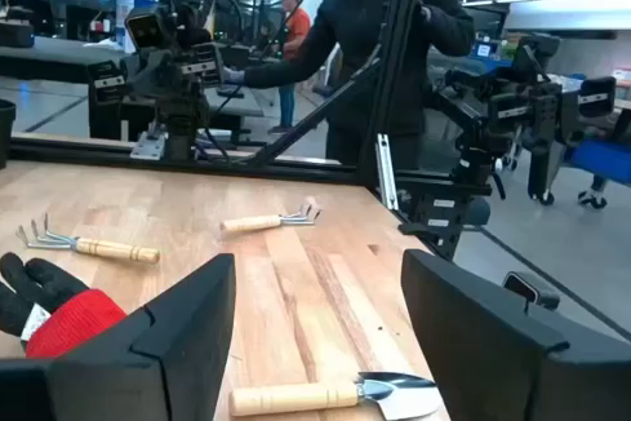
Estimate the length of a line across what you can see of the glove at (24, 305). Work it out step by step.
Real size ≈ 5.4 cm
Edges: (5, 330), (56, 266)
Size in pixels = √((56 − 5)² + (330 − 266)²) = 82 px
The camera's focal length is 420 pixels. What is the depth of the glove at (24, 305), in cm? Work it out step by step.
Depth = focal length × real size ÷ size in pixels = 420 × 5.4 ÷ 82 = 27.7 cm
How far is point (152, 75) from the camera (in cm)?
53.1
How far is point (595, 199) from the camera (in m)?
3.98
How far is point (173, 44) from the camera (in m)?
0.57
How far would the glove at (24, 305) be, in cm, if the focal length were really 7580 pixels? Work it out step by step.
Depth = focal length × real size ÷ size in pixels = 7580 × 5.4 ÷ 82 = 499.2 cm
